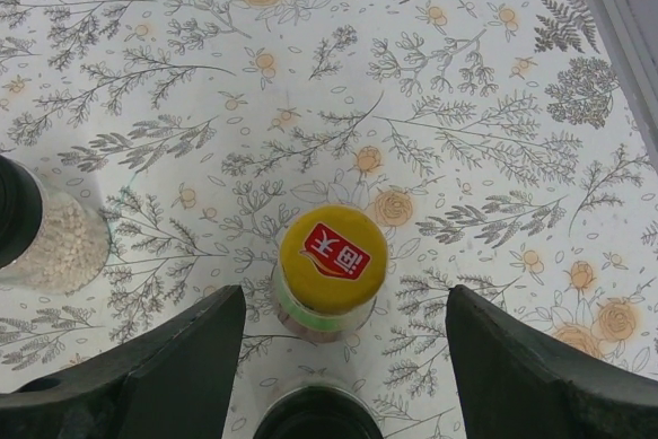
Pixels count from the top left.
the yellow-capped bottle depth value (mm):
142
